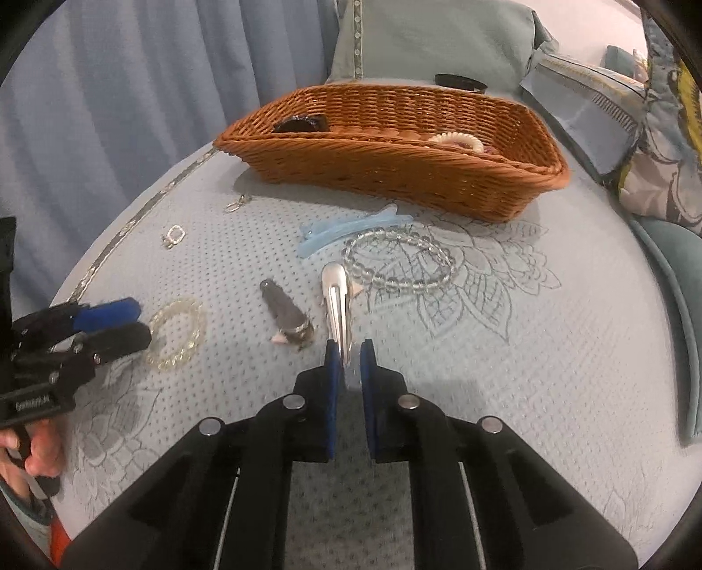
> In this photo, does point (210,231) lie less than 14cm from the point the shot was taken from?
No.
> Is point (260,432) at a shallower depth than point (207,112)?
Yes.
> Depth-wise, which is further back, point (236,248) or point (492,180)?
Point (236,248).
> In this picture, how far from the camera is point (264,357)?
13.2cm.
> For the log: distance between point (210,231) and point (236,248)?
4.4cm.
> Could you estimate how far point (363,156) is from the camera?
16.0cm.
